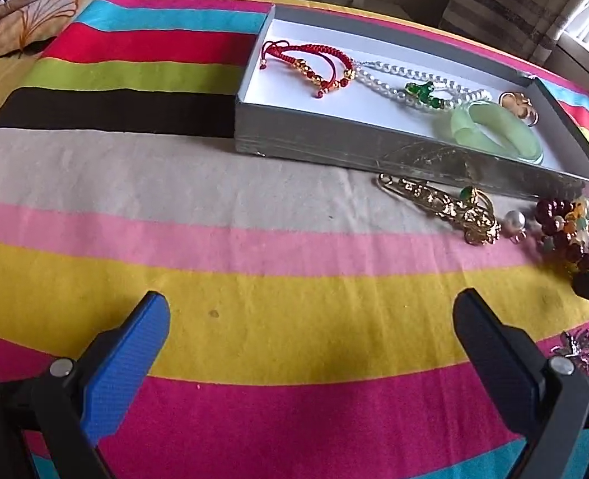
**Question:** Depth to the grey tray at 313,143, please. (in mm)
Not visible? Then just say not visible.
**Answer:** Somewhere near 171 millimetres.

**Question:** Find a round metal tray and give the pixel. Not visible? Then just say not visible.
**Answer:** not visible

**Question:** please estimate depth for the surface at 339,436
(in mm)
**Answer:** 109 millimetres or so.

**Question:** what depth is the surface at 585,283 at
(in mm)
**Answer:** Around 143 millimetres.

